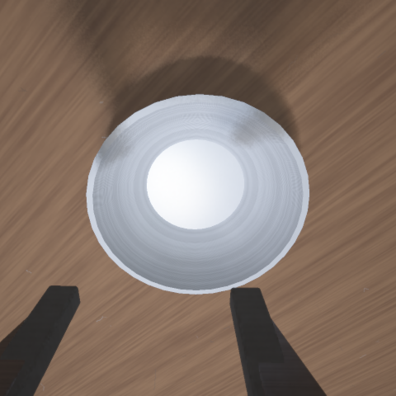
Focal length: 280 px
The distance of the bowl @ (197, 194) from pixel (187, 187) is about 0.007 meters.
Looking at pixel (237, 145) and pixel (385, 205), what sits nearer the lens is pixel (237, 145).
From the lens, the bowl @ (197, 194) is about 0.169 meters away.
